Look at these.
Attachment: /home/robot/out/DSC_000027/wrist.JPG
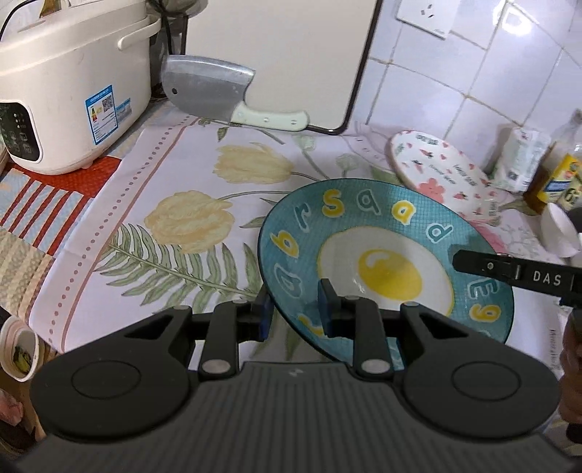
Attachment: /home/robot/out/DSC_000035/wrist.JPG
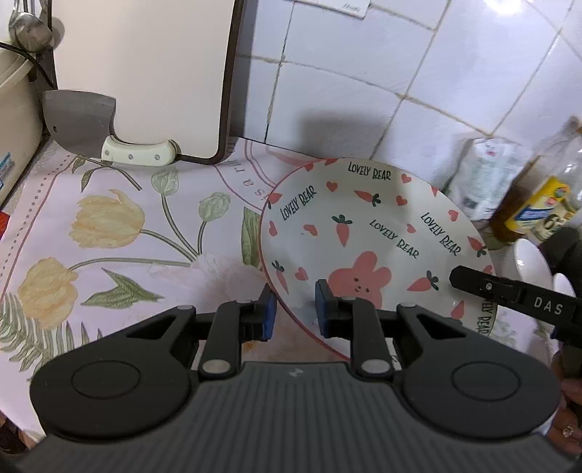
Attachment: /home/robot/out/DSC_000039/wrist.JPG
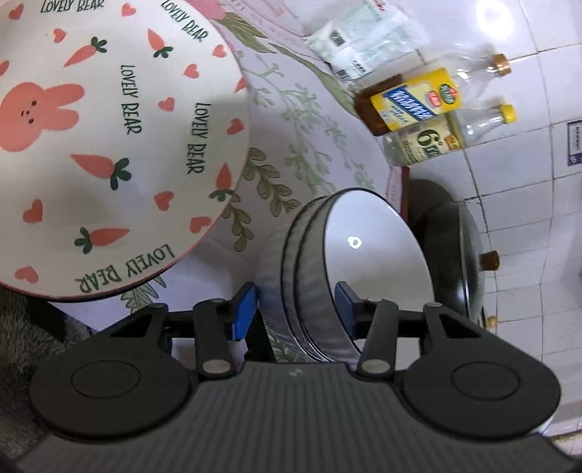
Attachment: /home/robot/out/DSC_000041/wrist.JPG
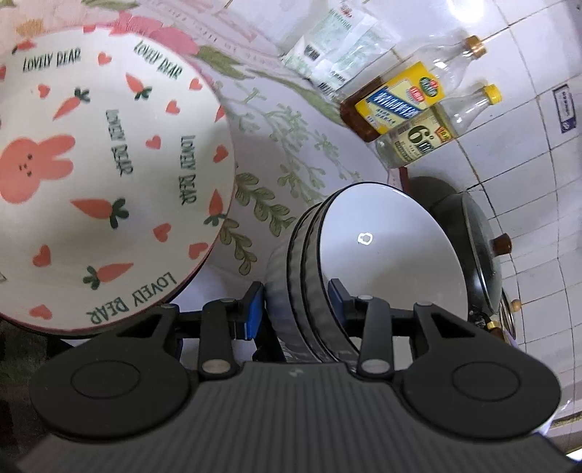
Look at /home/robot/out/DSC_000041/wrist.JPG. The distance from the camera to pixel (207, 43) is 25.9 cm.
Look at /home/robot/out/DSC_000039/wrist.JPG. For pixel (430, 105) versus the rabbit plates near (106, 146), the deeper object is pixel (430, 105).
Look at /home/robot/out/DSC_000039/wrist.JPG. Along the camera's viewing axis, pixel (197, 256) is 17.1 cm out.
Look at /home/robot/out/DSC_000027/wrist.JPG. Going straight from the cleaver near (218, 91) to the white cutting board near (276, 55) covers 10.4 cm.
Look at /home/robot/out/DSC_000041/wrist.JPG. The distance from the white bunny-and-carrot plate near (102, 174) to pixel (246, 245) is 11.9 cm.
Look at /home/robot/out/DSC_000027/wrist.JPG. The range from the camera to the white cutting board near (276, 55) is 32.9 cm.
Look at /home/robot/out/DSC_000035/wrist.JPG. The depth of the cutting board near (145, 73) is 23.1 cm.
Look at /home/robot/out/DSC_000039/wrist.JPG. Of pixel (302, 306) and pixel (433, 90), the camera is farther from pixel (433, 90).
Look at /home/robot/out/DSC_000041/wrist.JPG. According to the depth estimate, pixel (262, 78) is 30.2 cm from the camera.
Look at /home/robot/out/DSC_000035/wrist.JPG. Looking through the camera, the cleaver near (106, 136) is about 27.6 cm away.
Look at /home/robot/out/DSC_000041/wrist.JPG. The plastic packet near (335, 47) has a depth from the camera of 31.7 cm.
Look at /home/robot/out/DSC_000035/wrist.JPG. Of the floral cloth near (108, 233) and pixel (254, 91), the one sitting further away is pixel (254, 91).
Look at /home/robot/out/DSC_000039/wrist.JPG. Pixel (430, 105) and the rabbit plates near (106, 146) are 39.7 cm apart.
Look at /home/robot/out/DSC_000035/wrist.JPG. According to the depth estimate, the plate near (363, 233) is 20.6 cm from the camera.
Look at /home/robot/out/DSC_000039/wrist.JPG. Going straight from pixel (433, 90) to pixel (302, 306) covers 35.3 cm.
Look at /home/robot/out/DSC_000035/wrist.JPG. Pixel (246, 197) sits 30.7 cm from the camera.
